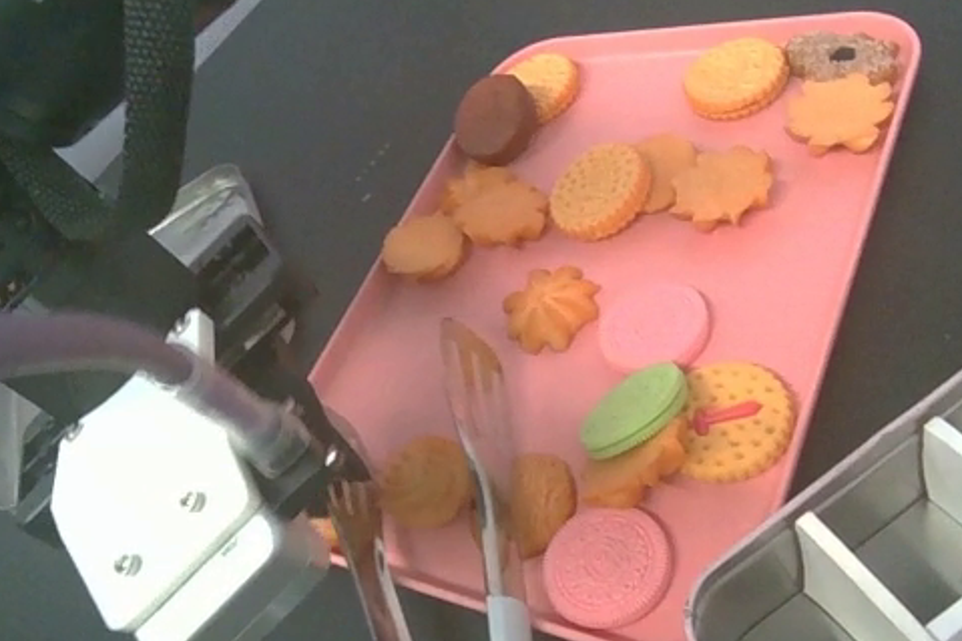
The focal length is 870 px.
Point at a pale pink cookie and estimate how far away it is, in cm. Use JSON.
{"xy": [657, 320], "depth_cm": 34.3}
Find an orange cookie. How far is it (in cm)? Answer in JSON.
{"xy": [597, 195], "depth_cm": 38.2}
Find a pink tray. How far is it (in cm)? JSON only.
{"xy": [770, 266], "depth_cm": 34.3}
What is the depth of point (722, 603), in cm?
24.2
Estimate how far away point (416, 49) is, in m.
0.55
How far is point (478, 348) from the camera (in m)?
0.36
